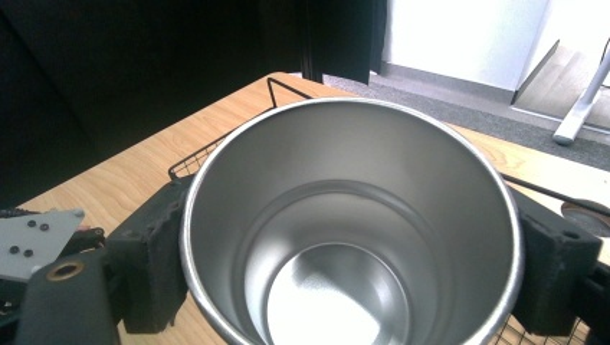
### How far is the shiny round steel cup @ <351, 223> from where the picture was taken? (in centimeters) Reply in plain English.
In camera coordinates, the shiny round steel cup @ <351, 223> has a depth of 11.6 cm.

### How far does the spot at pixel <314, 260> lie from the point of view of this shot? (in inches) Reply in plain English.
The estimated depth of the spot at pixel <314, 260> from the camera is 4.6 in.

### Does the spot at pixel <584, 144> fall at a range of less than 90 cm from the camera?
no

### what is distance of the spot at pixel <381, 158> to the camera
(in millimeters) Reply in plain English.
The spot at pixel <381, 158> is at a depth of 99 mm.

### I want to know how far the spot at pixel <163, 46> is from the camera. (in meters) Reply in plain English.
Looking through the camera, the spot at pixel <163, 46> is about 1.149 m away.

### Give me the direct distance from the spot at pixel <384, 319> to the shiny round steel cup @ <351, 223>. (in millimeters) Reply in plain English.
Between the spot at pixel <384, 319> and the shiny round steel cup @ <351, 223>, the distance is 34 mm.

